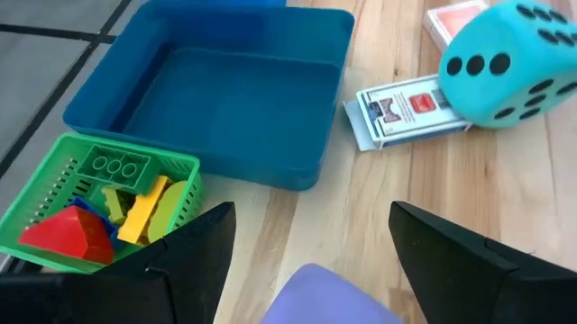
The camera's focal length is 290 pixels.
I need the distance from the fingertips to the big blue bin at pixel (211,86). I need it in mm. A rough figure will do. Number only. 295
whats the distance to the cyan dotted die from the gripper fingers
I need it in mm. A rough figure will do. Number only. 213
